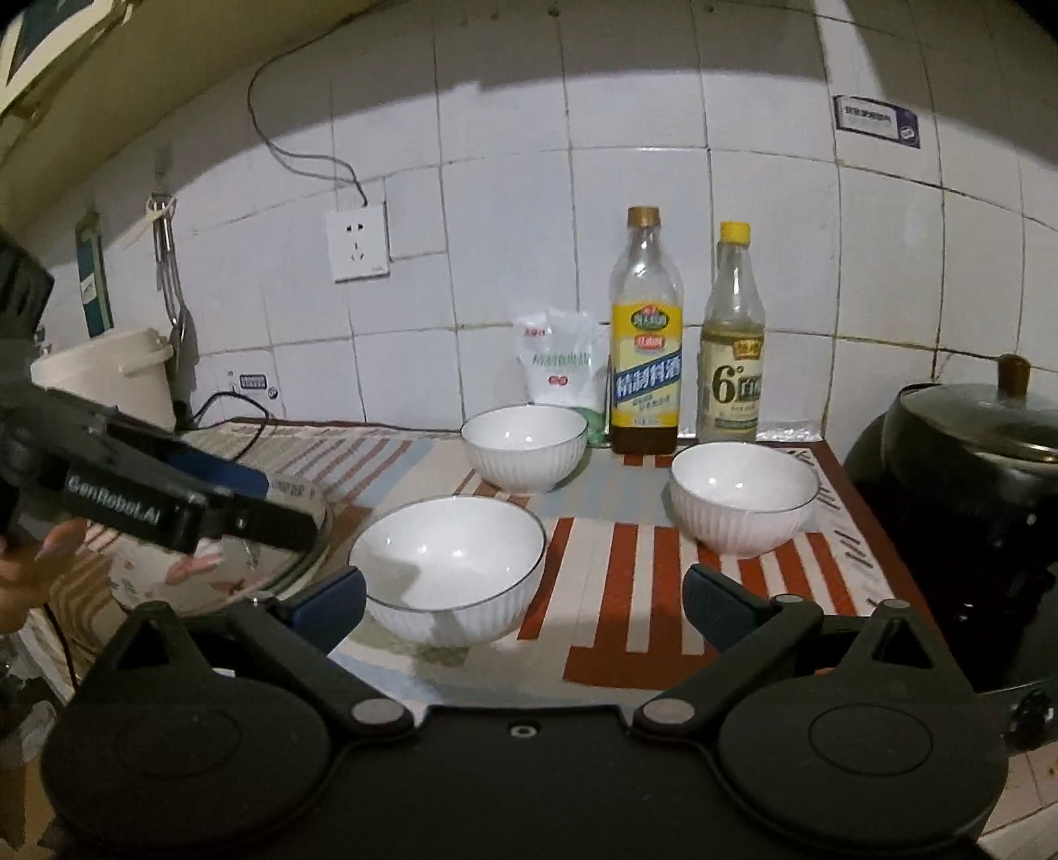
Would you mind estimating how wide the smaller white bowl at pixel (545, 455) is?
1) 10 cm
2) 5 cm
1) 10 cm
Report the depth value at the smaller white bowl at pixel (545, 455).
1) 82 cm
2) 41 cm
2) 41 cm
